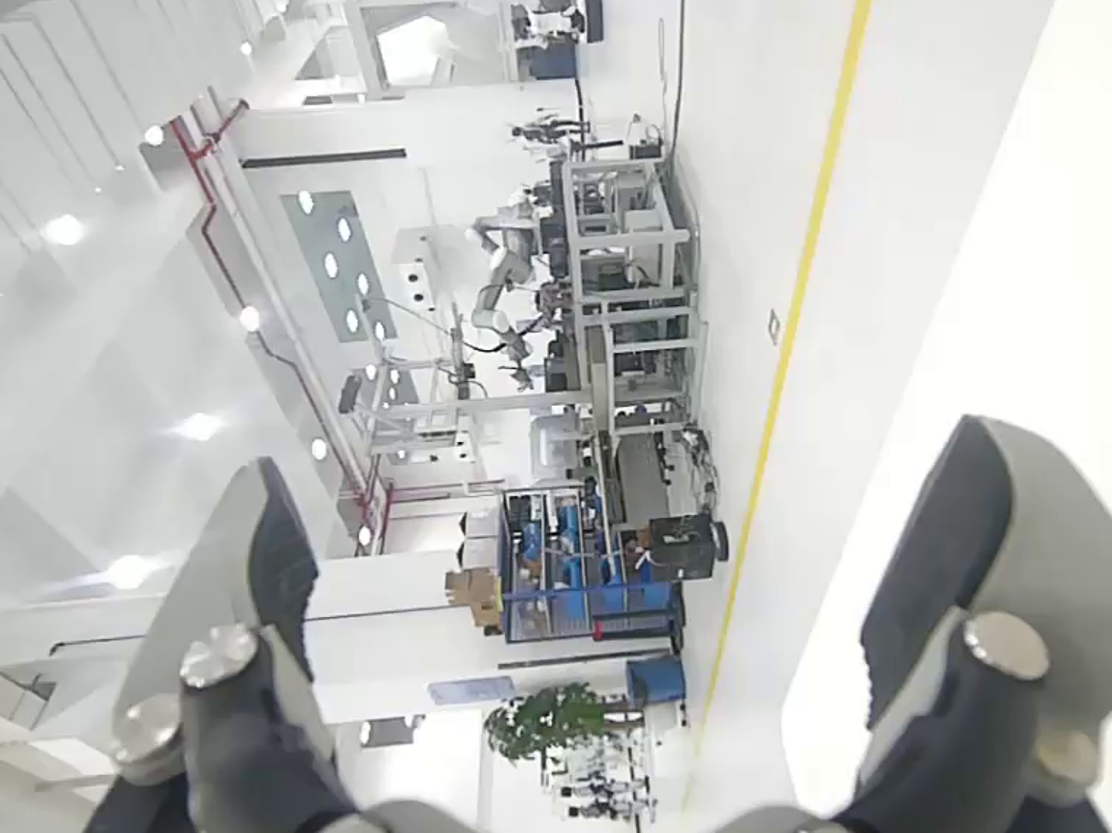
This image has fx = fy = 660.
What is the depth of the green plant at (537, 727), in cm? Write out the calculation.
Physical size ≈ 104.2 cm
Edge pixels: (492, 749), (600, 698)
Size in the image = √((600 − 492)² + (749 − 698)²) = 119 px
Distance = focal length × physical size / size in the image = 660 × 104.2 / 119 = 577.9 cm
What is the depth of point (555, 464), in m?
5.247
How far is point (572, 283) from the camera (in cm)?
422.9
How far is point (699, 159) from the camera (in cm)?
341.5
